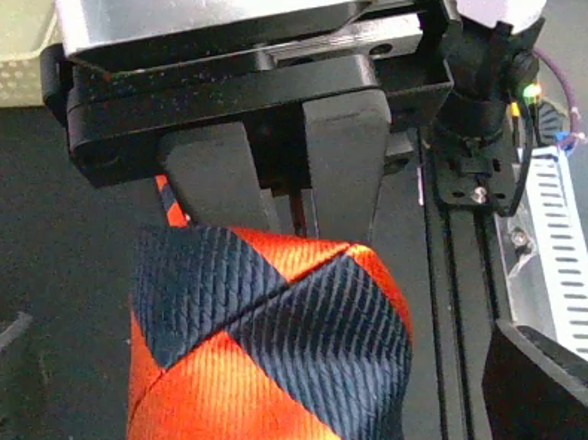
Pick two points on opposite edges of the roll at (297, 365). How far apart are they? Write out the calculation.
True size: about 3.7 cm
Endpoints: (131, 363), (409, 367)
Size in the image = sqrt((409 - 131)^2 + (367 - 363)^2) = 278 px
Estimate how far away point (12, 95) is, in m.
0.632
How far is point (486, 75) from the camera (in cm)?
47.2
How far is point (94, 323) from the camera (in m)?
0.481
